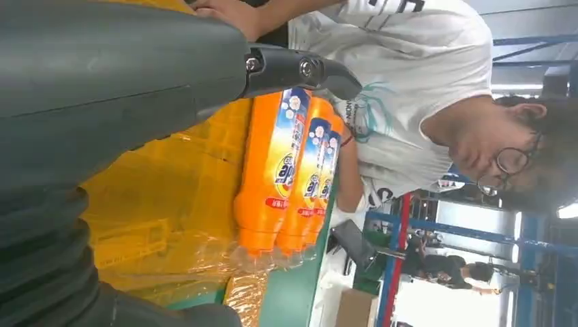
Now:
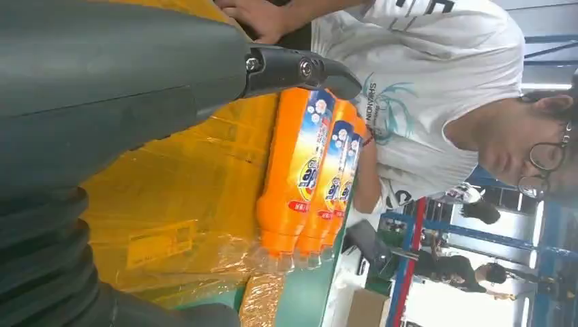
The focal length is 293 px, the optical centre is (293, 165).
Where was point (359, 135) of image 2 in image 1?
[337, 132]
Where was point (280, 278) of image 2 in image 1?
[263, 279]
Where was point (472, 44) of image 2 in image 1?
[443, 42]
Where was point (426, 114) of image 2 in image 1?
[403, 112]
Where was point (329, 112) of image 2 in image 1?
[304, 109]
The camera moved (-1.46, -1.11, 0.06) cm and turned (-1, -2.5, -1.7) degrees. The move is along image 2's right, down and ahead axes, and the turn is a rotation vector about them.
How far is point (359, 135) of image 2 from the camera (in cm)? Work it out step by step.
In image 1: (337, 132)
Lens distortion: small
Without the rotation = (337, 132) rotated by (1, 2.5, 1.7) degrees = (351, 128)
Shift in x = 351 − 359 = -8 px, too small to triangulate
Depth ≈ 53.2 cm
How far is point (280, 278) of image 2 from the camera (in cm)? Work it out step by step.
In image 1: (263, 279)
Lens distortion: small
Without the rotation = (263, 279) rotated by (1, 2.5, 1.7) degrees = (273, 272)
Shift in x = 273 − 280 = -7 px, too small to triangulate
Depth ≈ 53.3 cm
